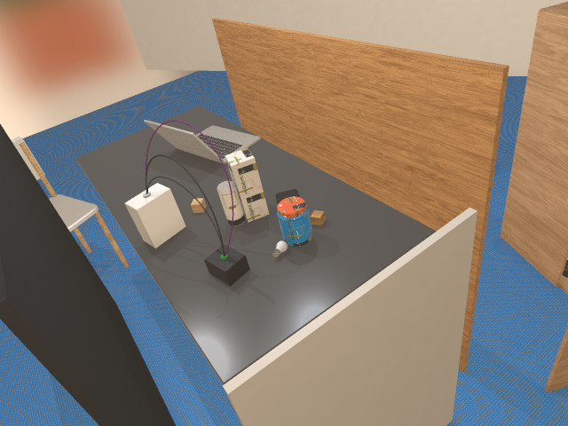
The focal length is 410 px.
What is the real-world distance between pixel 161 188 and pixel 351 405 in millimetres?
770

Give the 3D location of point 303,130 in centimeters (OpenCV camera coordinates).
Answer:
(8.5, -35.0, 176.8)

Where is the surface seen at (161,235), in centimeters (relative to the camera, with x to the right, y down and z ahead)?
(-36.4, 6.7, 122.8)

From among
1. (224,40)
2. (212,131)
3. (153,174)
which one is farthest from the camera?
(224,40)

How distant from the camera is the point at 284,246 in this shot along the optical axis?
1.10 meters

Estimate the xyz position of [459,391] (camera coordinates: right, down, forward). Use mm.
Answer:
(673, 687, 1591)

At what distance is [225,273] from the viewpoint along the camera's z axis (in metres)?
1.02

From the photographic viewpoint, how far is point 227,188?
1166 millimetres

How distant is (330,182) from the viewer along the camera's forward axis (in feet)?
4.38

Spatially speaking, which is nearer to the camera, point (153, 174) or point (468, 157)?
point (468, 157)

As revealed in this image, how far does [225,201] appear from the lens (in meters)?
1.19

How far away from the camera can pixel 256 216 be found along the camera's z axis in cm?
124.6

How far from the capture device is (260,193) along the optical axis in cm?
120.8

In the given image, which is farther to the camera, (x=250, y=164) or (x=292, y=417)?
(x=250, y=164)

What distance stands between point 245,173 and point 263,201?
11.2cm

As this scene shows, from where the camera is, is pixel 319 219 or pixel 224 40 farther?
pixel 224 40

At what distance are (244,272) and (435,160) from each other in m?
0.65

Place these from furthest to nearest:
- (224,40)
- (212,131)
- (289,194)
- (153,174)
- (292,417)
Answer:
1. (224,40)
2. (212,131)
3. (153,174)
4. (289,194)
5. (292,417)

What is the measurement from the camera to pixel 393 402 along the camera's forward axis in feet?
3.69

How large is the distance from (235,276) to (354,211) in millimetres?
393

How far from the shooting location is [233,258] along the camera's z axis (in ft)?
3.44

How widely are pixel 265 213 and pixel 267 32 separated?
81.2 cm

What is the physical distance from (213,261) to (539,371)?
4.504ft
